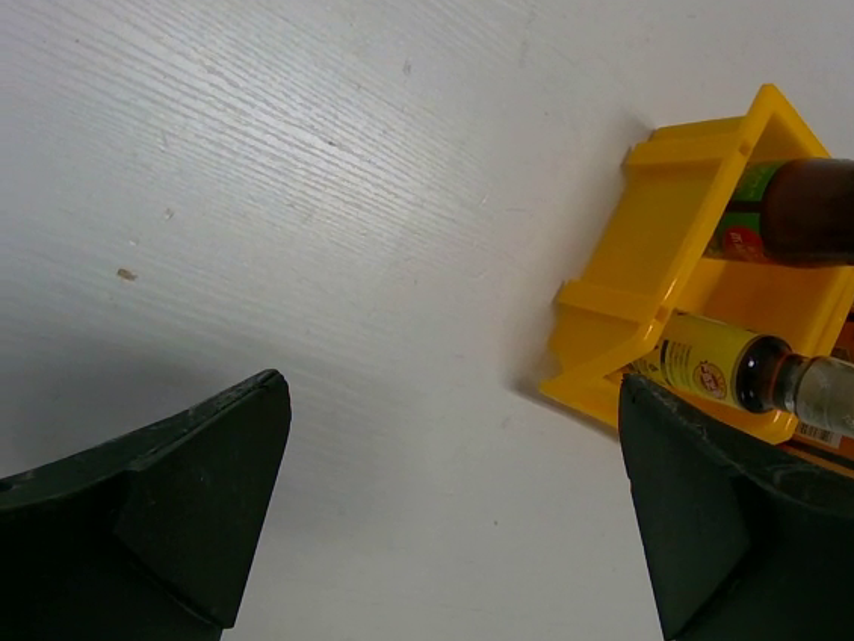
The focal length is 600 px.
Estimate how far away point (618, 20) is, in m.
0.325
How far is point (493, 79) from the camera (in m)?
0.296
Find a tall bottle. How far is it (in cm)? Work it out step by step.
Position in the image: (801, 210)
Edge pixels: (836, 159), (836, 263)
Size in pixels = 263 − 159 = 104 px
Actual size ≈ 4.6 cm
Depth = focal length × actual size ÷ size in pixels = 600 × 4.6 ÷ 104 = 26.5 cm
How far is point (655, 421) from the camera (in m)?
0.117
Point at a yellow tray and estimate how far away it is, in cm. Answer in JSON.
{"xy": [646, 271], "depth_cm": 28.7}
